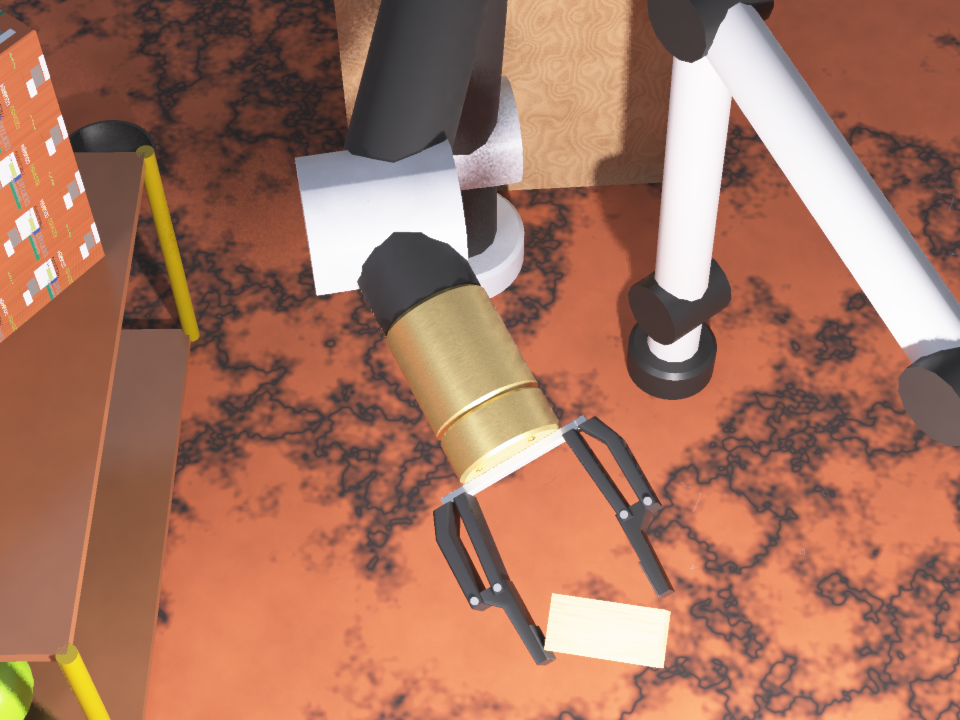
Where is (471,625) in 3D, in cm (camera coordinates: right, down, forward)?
(-0.6, 19.3, 118.8)

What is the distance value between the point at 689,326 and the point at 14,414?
0.50 metres

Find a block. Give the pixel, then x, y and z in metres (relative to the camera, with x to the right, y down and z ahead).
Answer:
(607, 630), at (0.070, 0.148, 0.890)

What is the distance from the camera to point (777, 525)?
1.23 metres

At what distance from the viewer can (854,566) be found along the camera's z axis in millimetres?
1213

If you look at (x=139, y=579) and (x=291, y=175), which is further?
(x=291, y=175)

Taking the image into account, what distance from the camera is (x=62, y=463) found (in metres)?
1.01

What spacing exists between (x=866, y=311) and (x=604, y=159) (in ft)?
0.84

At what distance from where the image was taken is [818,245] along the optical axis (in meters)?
1.40

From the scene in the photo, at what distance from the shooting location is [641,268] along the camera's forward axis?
1.38m

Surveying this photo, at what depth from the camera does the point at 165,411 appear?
1.29 metres

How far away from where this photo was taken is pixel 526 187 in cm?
143.4

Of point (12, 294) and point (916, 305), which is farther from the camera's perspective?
point (12, 294)

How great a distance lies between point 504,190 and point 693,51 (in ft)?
1.45

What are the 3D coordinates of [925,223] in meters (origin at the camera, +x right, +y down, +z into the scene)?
(0.385, -0.118, 1.408)

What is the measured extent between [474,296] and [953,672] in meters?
0.48

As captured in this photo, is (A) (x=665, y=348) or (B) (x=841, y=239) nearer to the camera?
(B) (x=841, y=239)

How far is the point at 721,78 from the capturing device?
1007mm
